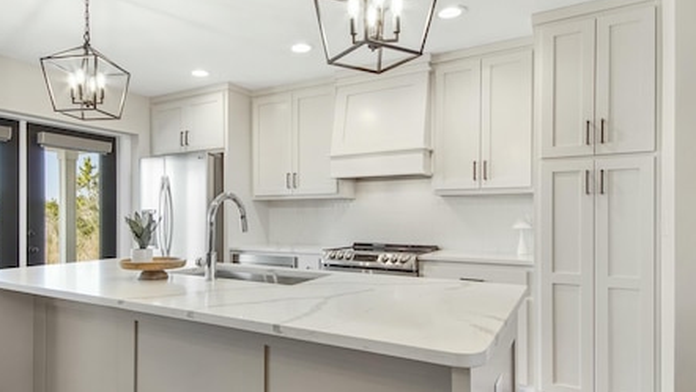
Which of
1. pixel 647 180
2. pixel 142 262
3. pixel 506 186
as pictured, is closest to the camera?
pixel 142 262

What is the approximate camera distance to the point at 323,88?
4256 mm

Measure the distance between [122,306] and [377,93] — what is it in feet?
9.17

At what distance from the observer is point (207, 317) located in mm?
1458

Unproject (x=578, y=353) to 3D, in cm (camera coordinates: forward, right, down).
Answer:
(292, 132, 92)

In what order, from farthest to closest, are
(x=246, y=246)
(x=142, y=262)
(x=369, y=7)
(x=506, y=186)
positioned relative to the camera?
(x=246, y=246)
(x=506, y=186)
(x=142, y=262)
(x=369, y=7)

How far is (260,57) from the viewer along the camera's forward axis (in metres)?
3.65

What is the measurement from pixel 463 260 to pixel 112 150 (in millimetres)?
3444

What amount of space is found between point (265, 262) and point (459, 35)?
238cm

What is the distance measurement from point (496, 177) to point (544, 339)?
1.14 meters

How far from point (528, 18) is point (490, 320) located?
234 centimetres

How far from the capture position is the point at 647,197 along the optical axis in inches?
110

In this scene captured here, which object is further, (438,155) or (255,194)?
(255,194)

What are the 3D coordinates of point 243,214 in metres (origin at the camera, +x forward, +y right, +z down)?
(2.19, -0.50, 0.09)

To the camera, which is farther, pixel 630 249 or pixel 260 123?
pixel 260 123

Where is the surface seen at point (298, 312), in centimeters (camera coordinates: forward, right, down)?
(147, -16, 37)

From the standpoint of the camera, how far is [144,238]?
2256 millimetres

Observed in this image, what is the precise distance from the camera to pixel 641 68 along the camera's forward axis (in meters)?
2.83

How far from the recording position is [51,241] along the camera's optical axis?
3.81 metres

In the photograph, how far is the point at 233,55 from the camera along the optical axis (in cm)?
358

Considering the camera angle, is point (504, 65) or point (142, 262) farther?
point (504, 65)

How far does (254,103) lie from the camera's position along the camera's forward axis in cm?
458

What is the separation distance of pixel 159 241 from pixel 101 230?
1.99ft
